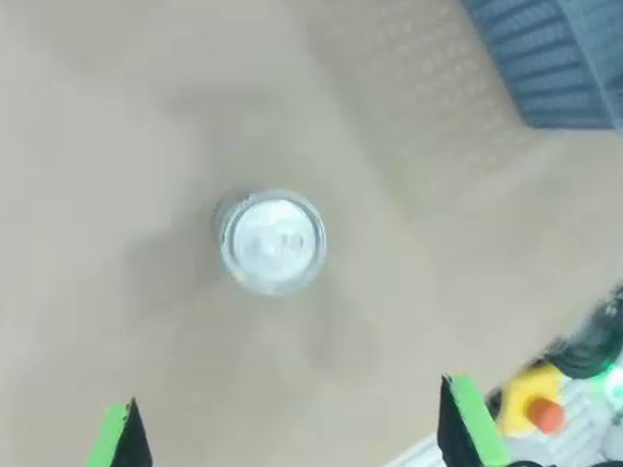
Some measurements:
For the spot at (182, 406) versus the basket seen at (539, 29), closer to the camera is the basket seen at (539, 29).
For the spot at (104, 15) versus the spot at (416, 161), closer to the camera is the spot at (104, 15).
For the spot at (610, 152) versus the spot at (595, 419), closer to the camera is the spot at (610, 152).
The straight-line distance between the basket seen at (539, 29) and the spot at (104, 15) is 327 mm.
From the viewpoint of this photo, the spot at (165, 455) is 418 mm away.
The spot at (499, 104) sits 454 mm from the camera.
From the spot at (165, 455) to the spot at (499, 104) it is 418 mm.
